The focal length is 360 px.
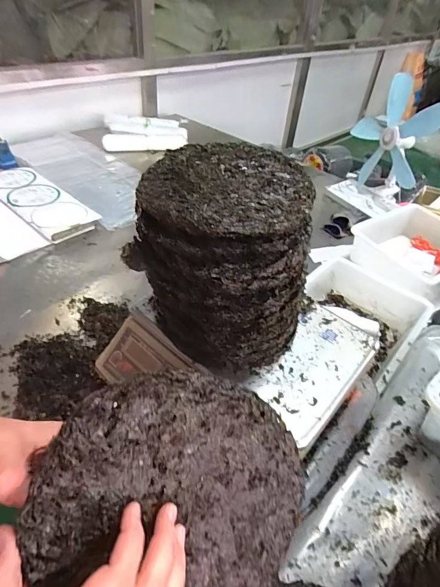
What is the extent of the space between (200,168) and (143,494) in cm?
36.5

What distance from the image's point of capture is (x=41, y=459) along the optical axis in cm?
25.0

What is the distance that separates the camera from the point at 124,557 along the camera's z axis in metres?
0.227

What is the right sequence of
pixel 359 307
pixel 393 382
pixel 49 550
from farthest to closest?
pixel 359 307, pixel 393 382, pixel 49 550

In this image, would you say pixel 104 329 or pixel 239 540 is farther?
pixel 104 329

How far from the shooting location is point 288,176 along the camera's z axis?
1.534 feet

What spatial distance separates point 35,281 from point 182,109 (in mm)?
1695

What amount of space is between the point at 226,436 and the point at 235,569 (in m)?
0.103

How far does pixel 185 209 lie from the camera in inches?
15.26

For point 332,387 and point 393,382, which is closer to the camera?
point 332,387

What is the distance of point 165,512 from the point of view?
10.38 inches

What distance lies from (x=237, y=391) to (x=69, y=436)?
0.127 metres

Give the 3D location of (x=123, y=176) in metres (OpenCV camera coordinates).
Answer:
(-0.386, -0.468, 1.455)

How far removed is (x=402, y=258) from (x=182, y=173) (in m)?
0.988

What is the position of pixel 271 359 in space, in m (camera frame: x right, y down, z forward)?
(0.073, 0.094, 0.515)

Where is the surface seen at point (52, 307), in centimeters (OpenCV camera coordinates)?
(-41.6, 3.5, 90.6)

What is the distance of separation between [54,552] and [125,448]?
80 mm

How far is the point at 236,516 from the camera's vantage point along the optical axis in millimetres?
288

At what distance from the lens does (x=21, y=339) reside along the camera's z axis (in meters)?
0.828

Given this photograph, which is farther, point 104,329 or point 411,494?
point 104,329

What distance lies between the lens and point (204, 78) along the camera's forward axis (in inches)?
99.95

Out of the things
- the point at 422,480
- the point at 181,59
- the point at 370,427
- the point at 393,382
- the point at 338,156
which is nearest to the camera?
the point at 422,480

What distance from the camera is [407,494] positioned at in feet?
1.645
